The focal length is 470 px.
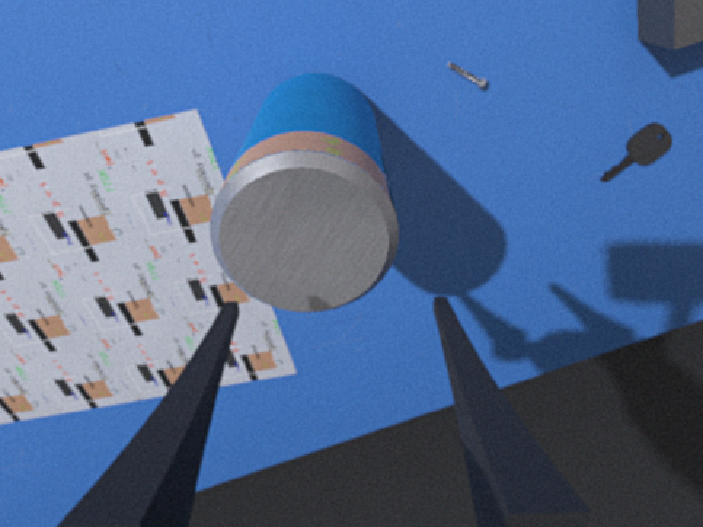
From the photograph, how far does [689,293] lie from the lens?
0.337 metres

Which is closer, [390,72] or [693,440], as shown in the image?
[390,72]

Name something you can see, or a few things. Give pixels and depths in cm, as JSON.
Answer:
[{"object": "key", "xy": [642, 149], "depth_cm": 27.1}, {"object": "bolt", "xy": [467, 74], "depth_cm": 24.3}, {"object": "can", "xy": [307, 200], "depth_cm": 15.2}]

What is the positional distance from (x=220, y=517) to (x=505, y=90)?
0.746 m

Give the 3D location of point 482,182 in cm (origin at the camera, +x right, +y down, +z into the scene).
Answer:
(8.0, -5.0, 28.4)

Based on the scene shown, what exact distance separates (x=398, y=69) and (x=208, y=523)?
2.459 feet

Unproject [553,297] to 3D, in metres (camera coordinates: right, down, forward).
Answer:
(0.144, 0.023, 0.336)

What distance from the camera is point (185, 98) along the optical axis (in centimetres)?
25.1

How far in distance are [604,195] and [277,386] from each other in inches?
10.72

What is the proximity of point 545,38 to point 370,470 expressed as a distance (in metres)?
0.613

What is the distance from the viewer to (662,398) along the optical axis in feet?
1.893

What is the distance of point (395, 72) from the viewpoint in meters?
0.245

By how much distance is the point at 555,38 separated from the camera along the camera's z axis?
0.238 m

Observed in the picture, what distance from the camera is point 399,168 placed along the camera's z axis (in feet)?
0.909

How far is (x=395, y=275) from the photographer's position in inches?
12.67

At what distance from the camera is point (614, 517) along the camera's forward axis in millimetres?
513
